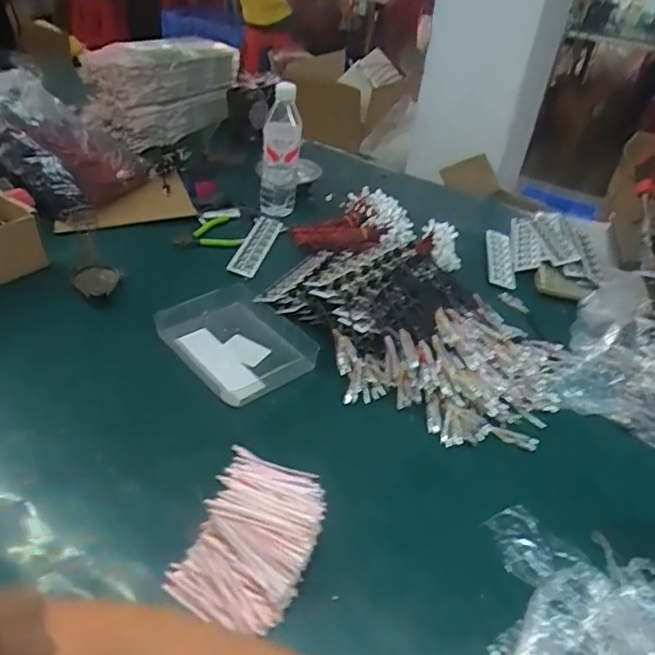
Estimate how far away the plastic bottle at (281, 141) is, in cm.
97.8
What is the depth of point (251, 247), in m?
0.934
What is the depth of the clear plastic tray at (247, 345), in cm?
73.8
